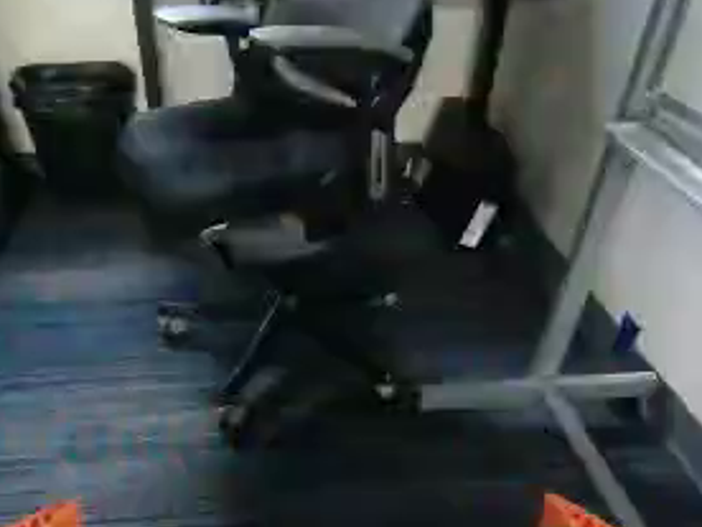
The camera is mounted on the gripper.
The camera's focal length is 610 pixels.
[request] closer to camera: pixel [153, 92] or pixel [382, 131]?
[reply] Pixel [382, 131]
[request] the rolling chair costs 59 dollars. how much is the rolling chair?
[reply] the rolling chair costs 59 dollars.
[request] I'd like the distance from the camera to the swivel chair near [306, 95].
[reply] 1.42 m
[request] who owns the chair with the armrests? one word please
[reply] unknown
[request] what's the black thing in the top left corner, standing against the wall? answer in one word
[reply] bin
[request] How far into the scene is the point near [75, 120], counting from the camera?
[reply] 2.05 m
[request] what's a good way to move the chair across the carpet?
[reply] roll it gently on its casters
